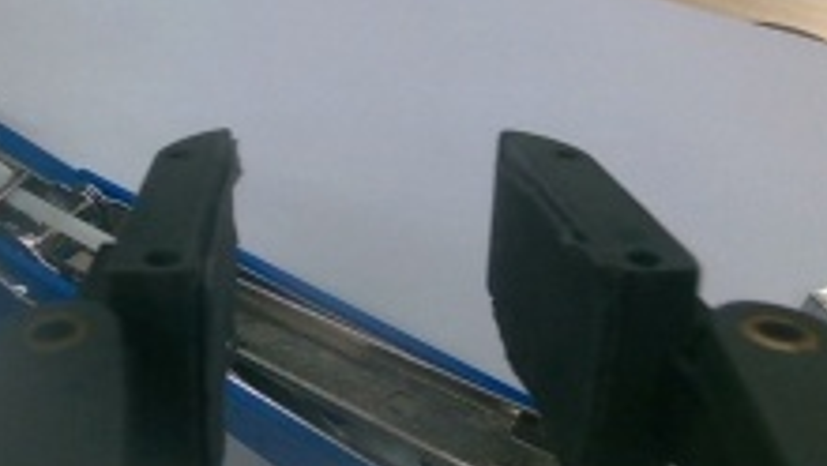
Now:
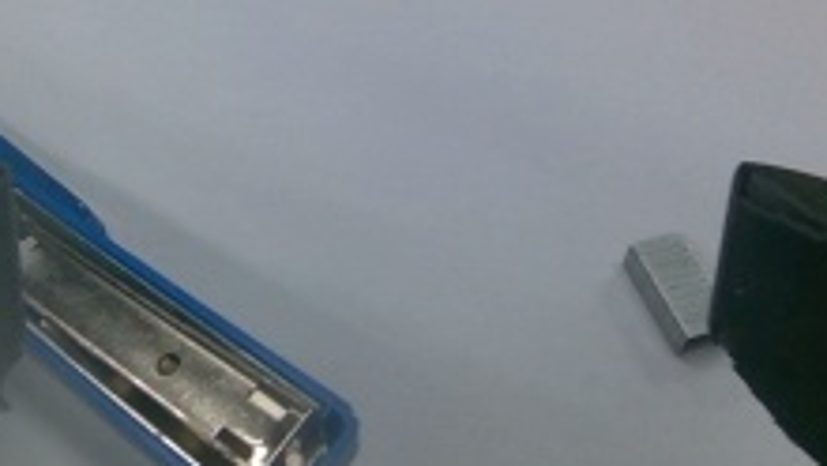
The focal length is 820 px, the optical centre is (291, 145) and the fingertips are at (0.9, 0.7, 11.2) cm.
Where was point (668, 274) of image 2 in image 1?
out of view
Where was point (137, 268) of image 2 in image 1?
[321, 299]
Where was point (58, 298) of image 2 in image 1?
[250, 338]
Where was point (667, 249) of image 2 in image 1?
out of view
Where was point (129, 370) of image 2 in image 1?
[362, 409]
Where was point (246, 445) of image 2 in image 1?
out of view
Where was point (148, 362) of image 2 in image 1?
[377, 402]
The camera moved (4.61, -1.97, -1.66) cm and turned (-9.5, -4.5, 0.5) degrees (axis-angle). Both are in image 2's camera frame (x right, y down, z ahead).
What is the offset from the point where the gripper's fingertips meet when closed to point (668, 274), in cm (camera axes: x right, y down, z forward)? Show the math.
Same point in image 1: out of view, so can't triangulate
Depth by eye: about 17.4 cm
Right of the camera = (x - centre x) * depth / focal length = (668 - 291) * 17.4 / 820 = 8.0 cm
Down from the camera = (y - centre y) * depth / focal length = (274 - 145) * 17.4 / 820 = 2.7 cm
Offset = (right, down, depth) - fingertips = (8.0, 2.7, 17.4) - (0.9, 0.7, 11.2) = (7.1, 2.0, 6.2) cm
Between the fingers? no
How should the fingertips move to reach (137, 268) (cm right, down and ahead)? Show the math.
Same point in image 1: (321, 299)
Lens distortion: small
Without the rotation = (321, 299) rotated by (9.5, 4.5, -0.5) degrees = (386, 161)
Disparity in x = 386 - 137 = 249 px
Pixels from centre = 386 - 291 = 95 px
Depth = (focal length * move right - pixels from centre * move ahead) / disparity = (820 * 4.61 - 95 * (-1.66)) / 249 = (3780.2 - (-157.7)) / 249 = 3937.9 / 249 = 15.8 cm
Right of the camera = (x - centre x) * depth / focal length = (137 - 291) * 15.8 / 820 = -3.0 cm
Down from the camera = (y - centre y) * depth / focal length = (268 - 145) * 15.8 / 820 = 2.4 cm
Offset = (right, down, depth) - fingertips = (-3.0, 2.4, 15.8) - (0.9, 0.7, 11.2) = (-3.9, 1.7, 4.6) cm
Between the fingers? no
